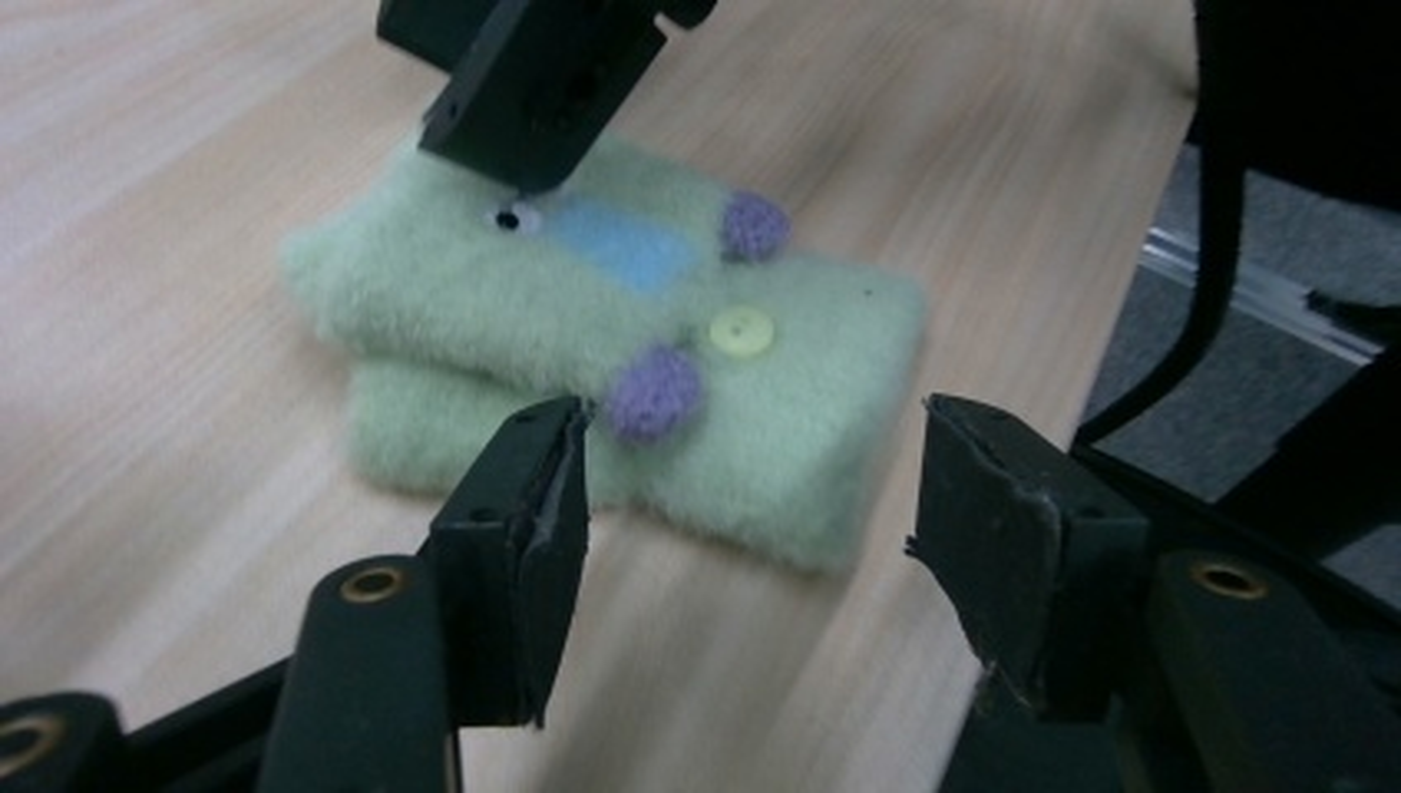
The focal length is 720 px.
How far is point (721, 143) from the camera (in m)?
0.170
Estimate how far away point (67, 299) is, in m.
0.135
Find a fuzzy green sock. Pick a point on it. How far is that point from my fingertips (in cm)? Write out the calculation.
Where the fingertips would meet: at (761, 444), depth ≈ 11.4 cm
Fuzzy green sock: at (636, 302), depth ≈ 12.2 cm
Forward = object depth − fingertip depth = 12.2 − 11.4 = 0.8 cm
Right of the fingertips ≈ -2.1 cm
Down from the fingertips ≈ -2.3 cm
Straight-line distance = √(forward² + right² + down²) = √(0.8² + (-2.1)² + (-2.3)²) = 3.2 cm
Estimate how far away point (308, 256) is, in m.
0.125
